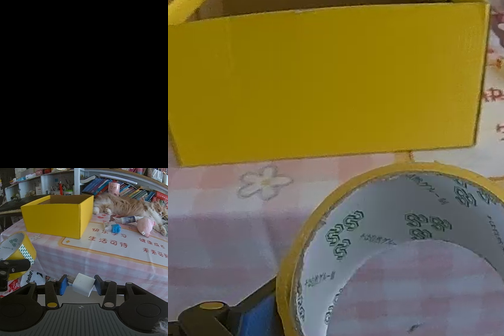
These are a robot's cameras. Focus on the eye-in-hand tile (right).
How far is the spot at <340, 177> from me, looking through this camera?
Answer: 12.7 inches
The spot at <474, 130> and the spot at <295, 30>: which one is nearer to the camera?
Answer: the spot at <295, 30>
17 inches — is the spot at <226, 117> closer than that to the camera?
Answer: yes
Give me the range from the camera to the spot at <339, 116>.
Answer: 12.5 inches
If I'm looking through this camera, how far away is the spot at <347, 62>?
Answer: 11.4 inches
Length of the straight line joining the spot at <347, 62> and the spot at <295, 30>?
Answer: 1.6 inches
